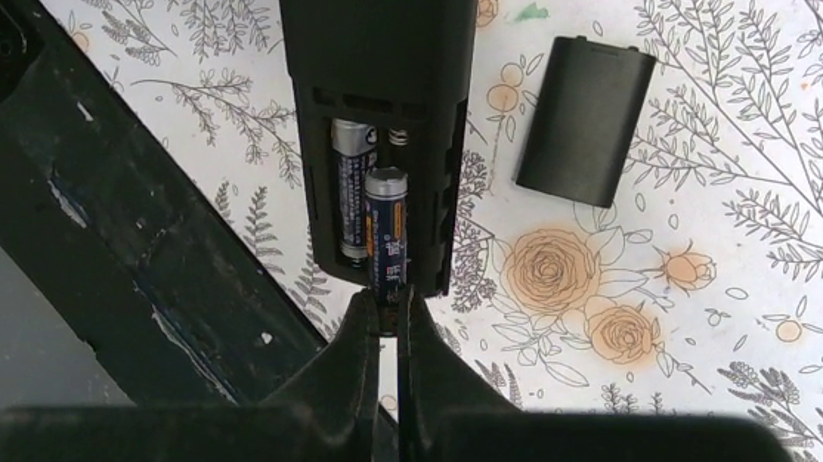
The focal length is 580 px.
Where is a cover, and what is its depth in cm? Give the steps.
Location: (585, 121)
Edge pixels: (563, 197), (606, 45)
Size in pixels = √((606 - 563)² + (197 - 45)²) = 158 px
Actual size ≈ 6.1 cm
Distance from the camera = focal length × actual size / size in pixels = 580 × 6.1 / 158 = 22.4 cm
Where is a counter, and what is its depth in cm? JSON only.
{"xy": [693, 254], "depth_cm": 23.7}
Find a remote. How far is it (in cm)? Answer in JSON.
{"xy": [370, 34], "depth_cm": 11.0}
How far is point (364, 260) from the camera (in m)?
0.15
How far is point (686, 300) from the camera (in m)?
0.24
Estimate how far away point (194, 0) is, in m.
0.27
